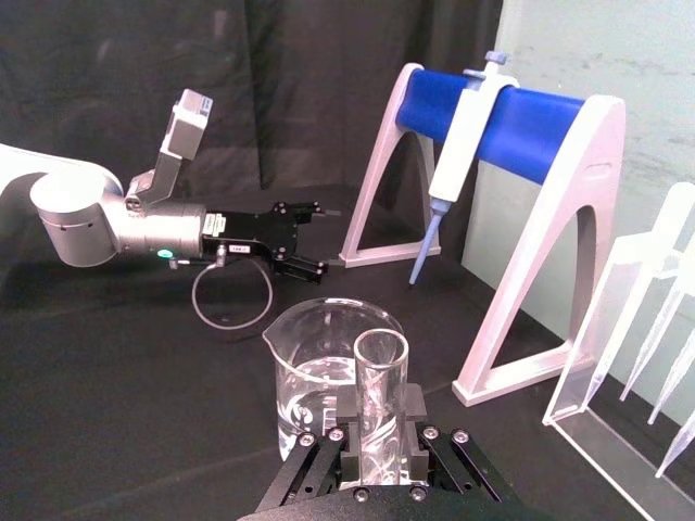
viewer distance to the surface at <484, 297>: 574 millimeters.
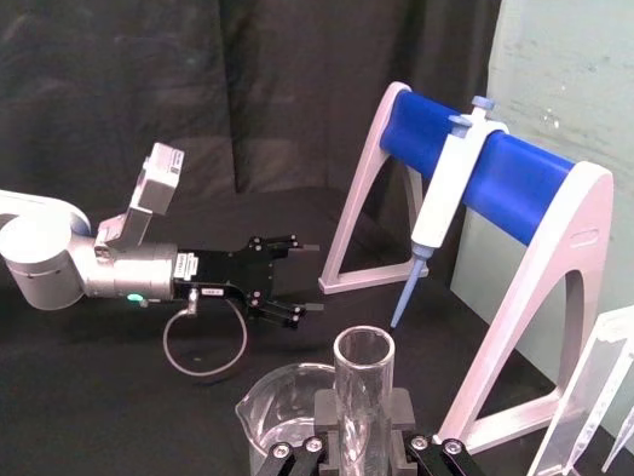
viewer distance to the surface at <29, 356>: 515 millimeters.
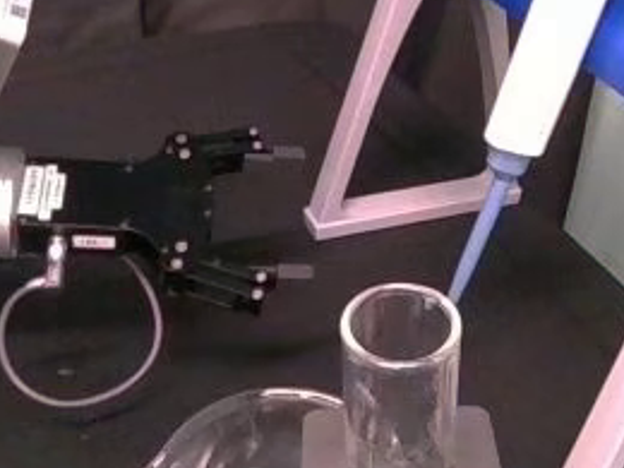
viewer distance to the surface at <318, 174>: 716 millimeters.
